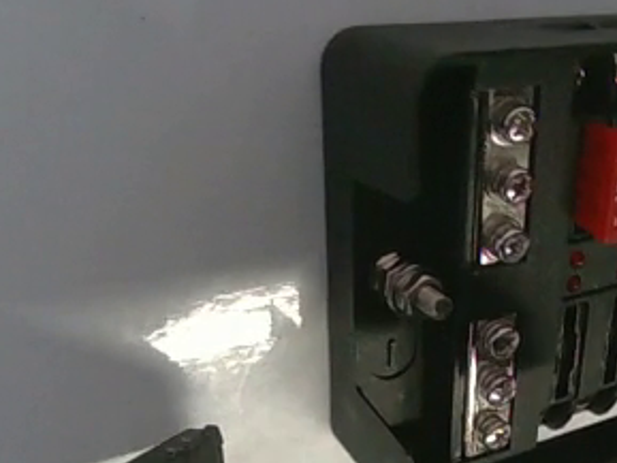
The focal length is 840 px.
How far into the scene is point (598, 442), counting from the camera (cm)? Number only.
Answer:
16.7
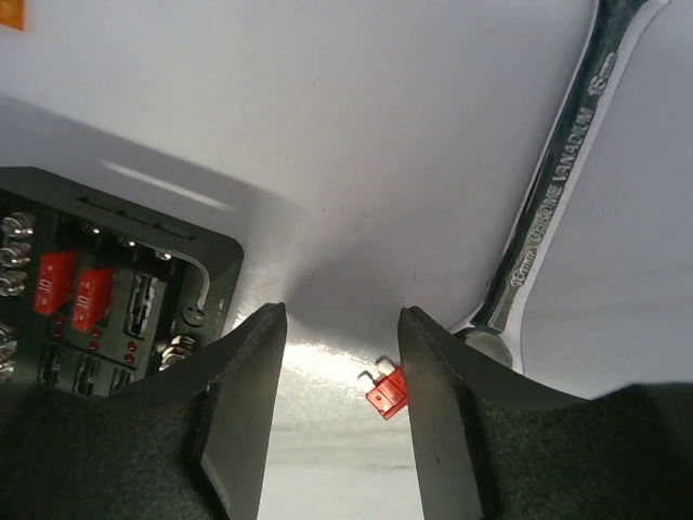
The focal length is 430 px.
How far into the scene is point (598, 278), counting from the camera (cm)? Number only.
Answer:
14.6
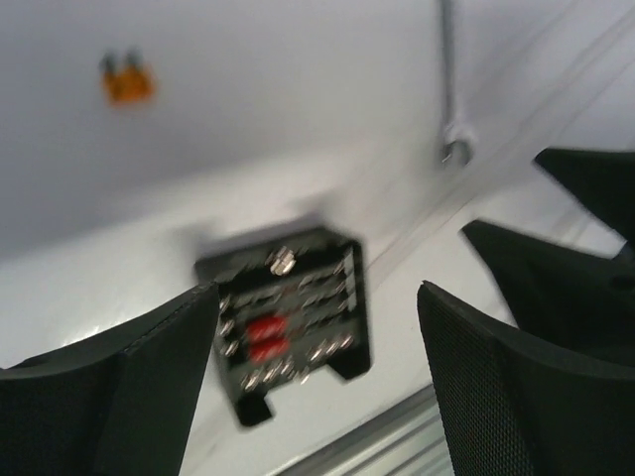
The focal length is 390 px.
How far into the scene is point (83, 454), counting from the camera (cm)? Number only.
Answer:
6.9
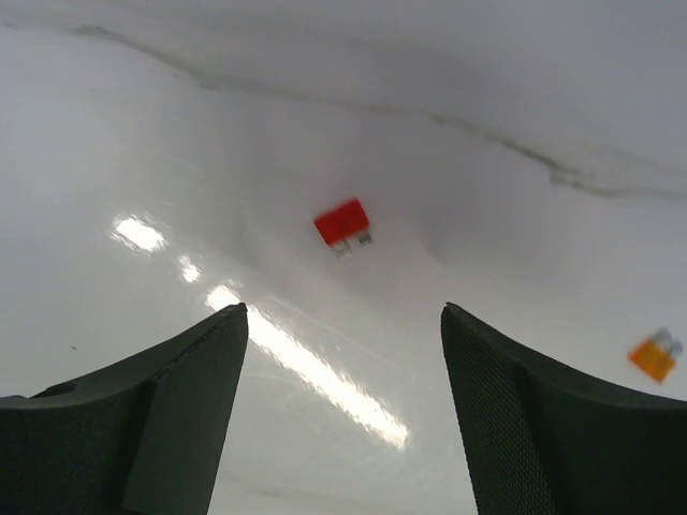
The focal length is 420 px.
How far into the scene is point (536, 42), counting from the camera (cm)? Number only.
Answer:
14.6
